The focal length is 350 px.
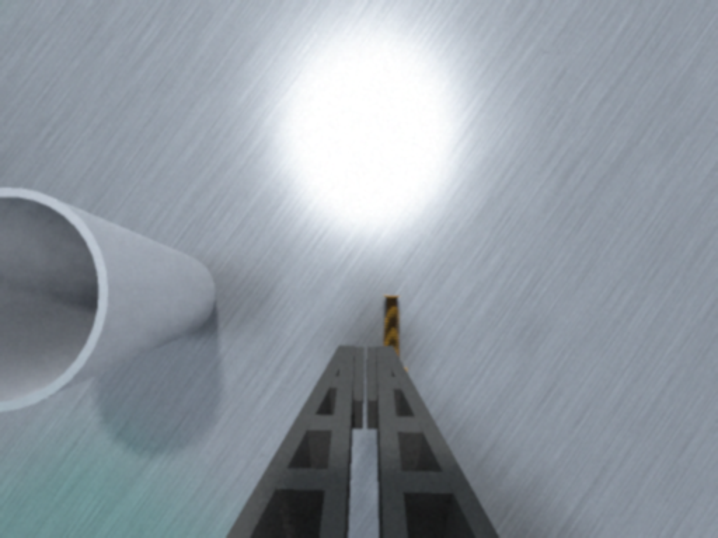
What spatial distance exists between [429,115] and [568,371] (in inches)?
6.75

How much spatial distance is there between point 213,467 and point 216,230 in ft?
0.462

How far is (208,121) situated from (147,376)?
0.162m

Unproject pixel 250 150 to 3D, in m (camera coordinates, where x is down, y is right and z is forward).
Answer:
(-0.074, -0.068, 0.215)

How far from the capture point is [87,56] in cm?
22.5

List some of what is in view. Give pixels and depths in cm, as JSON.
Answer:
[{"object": "bolt", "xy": [391, 322], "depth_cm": 19.2}, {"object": "cup", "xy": [68, 292], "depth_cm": 16.9}]

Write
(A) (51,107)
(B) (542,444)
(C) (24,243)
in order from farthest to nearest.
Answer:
(A) (51,107) → (B) (542,444) → (C) (24,243)

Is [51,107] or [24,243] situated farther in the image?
[51,107]

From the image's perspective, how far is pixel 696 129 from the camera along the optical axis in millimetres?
203

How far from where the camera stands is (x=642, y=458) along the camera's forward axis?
19.2cm

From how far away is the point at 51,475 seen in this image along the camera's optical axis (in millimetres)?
207

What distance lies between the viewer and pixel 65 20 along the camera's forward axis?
22.8cm

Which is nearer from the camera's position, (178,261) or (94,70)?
(178,261)

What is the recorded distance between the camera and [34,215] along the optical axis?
0.431 ft

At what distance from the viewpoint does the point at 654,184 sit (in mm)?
202

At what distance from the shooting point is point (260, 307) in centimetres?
20.8

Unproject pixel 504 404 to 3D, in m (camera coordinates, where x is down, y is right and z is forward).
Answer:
(0.077, 0.083, 0.198)

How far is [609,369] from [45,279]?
0.960 ft
